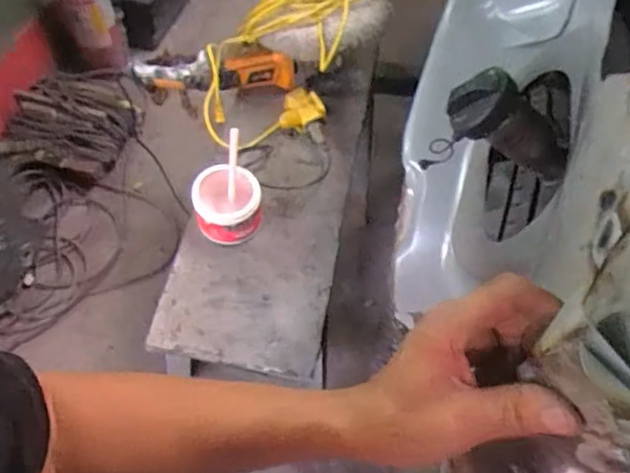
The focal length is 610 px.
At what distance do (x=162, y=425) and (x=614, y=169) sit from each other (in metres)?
0.313

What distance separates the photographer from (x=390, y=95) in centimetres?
186.3

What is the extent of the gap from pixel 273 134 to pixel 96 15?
1.012m

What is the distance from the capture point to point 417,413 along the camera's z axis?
1.060 feet

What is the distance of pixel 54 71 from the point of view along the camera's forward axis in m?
1.971

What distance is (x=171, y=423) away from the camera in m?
0.399

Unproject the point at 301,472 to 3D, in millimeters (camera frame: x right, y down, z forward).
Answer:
(-29, 520, 1343)

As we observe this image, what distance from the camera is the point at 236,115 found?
3.683 feet

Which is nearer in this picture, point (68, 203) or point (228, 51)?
point (228, 51)

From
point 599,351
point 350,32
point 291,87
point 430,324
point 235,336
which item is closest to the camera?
point 599,351

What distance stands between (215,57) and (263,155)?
0.699ft

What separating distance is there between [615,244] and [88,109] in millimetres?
1656

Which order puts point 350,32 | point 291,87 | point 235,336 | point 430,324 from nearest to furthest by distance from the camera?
point 430,324, point 235,336, point 350,32, point 291,87

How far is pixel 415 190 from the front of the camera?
75.0 centimetres

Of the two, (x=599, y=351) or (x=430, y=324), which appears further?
(x=430, y=324)

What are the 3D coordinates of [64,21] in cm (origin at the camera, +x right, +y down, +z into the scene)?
(-77.6, -66.6, 188.8)

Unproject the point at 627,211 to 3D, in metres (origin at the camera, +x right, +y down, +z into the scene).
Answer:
(0.154, -0.013, 0.302)

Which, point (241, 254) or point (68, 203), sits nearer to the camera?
point (241, 254)

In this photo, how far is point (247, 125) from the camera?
1.113 m

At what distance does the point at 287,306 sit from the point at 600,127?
2.101 ft

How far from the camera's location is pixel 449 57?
2.610 feet

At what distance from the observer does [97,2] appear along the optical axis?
1743mm

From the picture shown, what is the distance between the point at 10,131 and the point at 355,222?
3.372 ft
